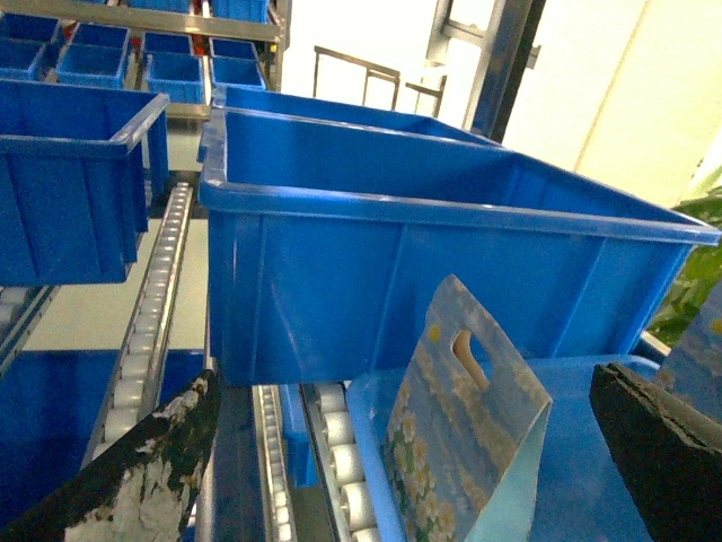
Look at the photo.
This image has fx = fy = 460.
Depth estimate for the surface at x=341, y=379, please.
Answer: Approx. 39.4 cm
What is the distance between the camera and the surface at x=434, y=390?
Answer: Approx. 28.5 cm
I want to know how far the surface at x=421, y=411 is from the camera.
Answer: Approx. 29.9 cm
